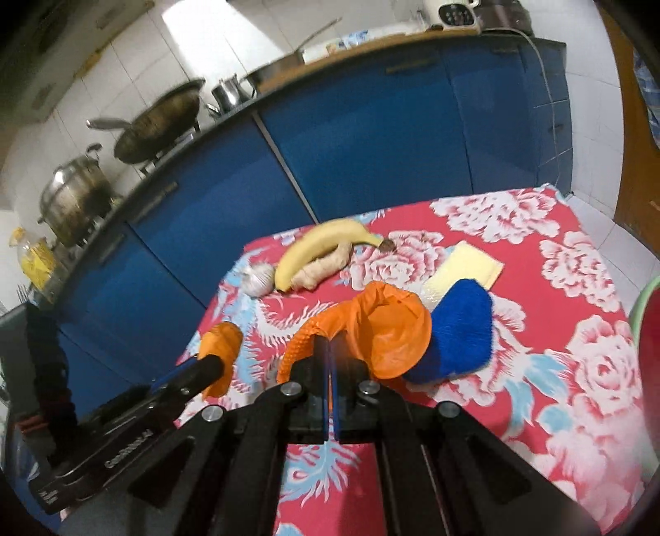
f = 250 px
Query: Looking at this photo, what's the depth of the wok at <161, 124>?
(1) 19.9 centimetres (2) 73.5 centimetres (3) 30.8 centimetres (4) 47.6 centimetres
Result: 4
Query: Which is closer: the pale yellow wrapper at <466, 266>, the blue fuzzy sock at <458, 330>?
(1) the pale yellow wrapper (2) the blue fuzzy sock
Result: 2
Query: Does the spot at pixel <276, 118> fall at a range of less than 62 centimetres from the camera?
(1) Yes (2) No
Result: 1
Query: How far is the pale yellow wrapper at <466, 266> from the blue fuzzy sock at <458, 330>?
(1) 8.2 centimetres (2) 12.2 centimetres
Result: 1
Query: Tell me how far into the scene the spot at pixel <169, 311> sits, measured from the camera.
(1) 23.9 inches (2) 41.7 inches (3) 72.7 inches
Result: 1
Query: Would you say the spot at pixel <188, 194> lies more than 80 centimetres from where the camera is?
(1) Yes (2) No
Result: 2
